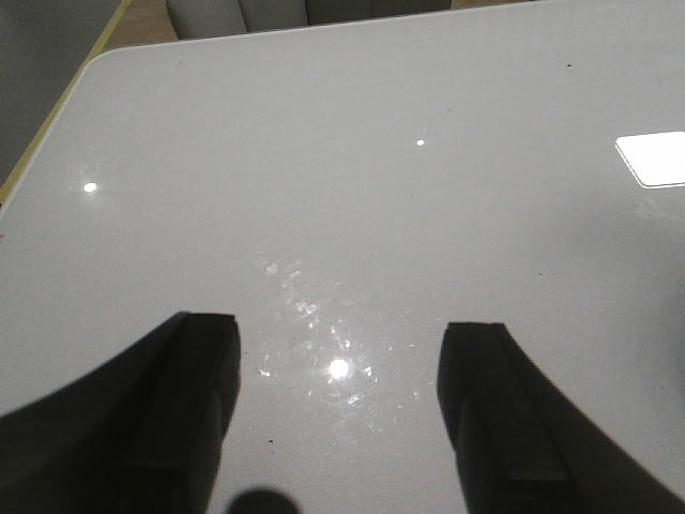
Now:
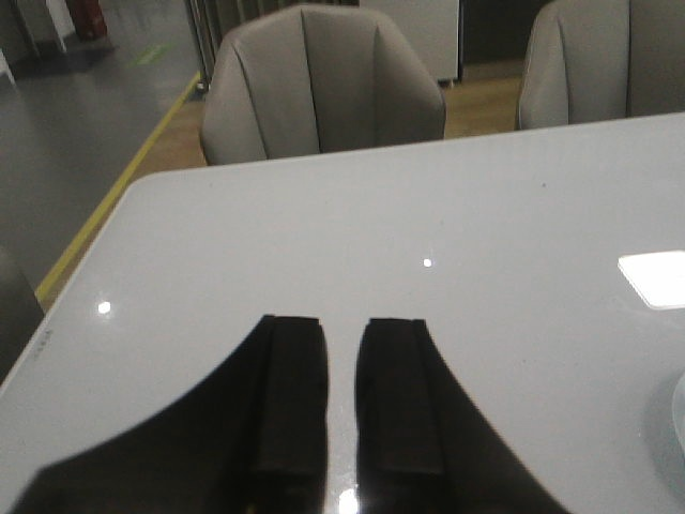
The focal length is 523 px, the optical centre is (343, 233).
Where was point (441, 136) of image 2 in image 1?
[448, 6]
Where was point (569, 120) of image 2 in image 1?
out of view
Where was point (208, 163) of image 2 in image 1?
[179, 36]
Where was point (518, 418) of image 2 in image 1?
[531, 342]
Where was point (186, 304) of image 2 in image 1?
[155, 207]
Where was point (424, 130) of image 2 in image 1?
out of view
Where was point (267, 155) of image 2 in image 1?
[245, 27]
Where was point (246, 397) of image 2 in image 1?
on the gripper
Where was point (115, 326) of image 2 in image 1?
[74, 231]
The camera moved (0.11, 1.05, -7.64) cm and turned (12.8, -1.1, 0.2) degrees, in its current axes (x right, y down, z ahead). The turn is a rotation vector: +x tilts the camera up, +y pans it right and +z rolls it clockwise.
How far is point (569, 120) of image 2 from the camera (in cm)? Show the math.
Match in image 1: out of view, so can't triangulate
Depth ≈ 101.5 cm
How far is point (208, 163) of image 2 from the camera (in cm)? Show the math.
Match in image 1: (179, 36)
Lens distortion: small
Without the rotation = (179, 36) rotated by (-12.8, 1.1, -0.2) degrees = (198, 162)
Disparity in x = 198 - 208 = -10 px
Pixels from centre = 198 - 343 = -145 px
Depth = (focal length × move right - pixels from centre × move ahead) / disparity = (523 × 0.11 - (-145) × (-7.64)) / (-10) = (57.53 - 1107.8) / (-10) = -1050.27 / (-10) = 105.0 cm
